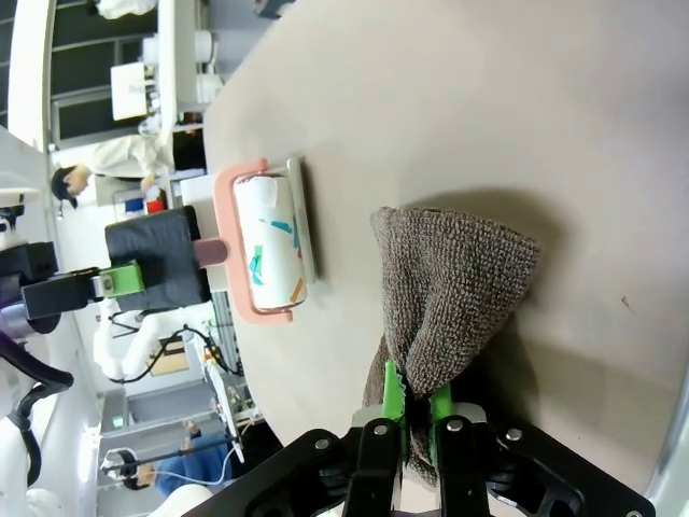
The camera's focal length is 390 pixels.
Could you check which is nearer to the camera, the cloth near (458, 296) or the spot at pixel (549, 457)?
spot at pixel (549, 457)
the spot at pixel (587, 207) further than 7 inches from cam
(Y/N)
N.
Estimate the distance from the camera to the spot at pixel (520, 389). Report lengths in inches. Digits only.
6.2
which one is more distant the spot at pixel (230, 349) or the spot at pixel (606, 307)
spot at pixel (230, 349)
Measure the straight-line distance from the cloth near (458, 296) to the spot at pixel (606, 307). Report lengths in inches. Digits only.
2.3
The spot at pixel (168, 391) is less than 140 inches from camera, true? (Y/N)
N.
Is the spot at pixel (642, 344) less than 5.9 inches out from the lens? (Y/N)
Y.
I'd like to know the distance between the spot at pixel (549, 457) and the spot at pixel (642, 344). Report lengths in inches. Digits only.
2.5
